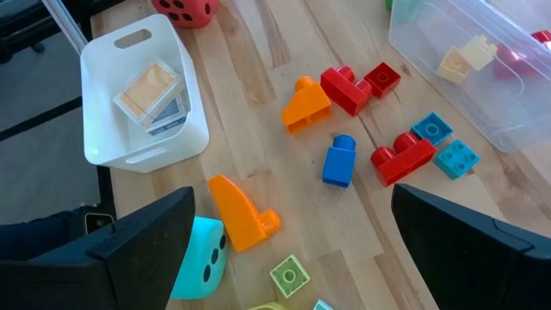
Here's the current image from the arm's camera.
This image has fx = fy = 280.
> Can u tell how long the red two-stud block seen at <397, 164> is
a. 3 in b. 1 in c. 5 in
a. 3 in
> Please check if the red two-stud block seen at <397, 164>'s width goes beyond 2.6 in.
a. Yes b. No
b. No
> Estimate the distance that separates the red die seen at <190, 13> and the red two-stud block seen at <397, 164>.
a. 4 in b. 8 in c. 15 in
c. 15 in
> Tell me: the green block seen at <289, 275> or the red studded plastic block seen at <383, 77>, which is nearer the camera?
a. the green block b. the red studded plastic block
a. the green block
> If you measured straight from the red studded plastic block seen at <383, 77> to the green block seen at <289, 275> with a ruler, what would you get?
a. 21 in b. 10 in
b. 10 in
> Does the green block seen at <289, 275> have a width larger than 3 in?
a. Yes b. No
b. No
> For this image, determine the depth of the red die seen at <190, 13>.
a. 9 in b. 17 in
b. 17 in
